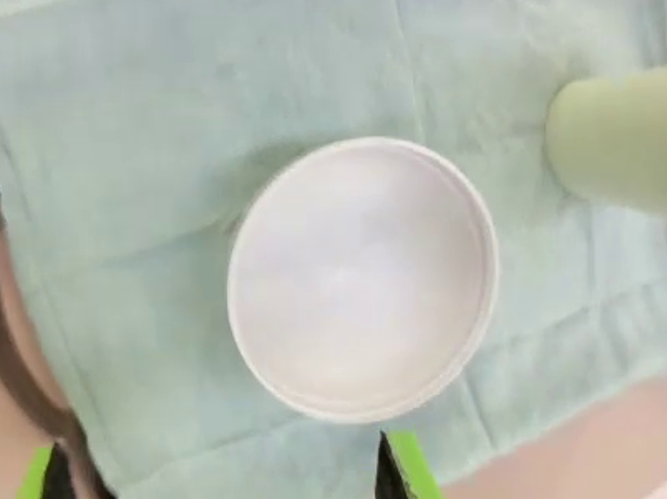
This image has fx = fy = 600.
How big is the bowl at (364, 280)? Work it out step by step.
True size ≈ 11.7 cm
Edges: (327, 419), (397, 139)
Apparent size = √((397 - 327)² + (419 - 139)²) = 289 px
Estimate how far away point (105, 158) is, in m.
0.24
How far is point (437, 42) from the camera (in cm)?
26.5
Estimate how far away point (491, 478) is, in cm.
34.7
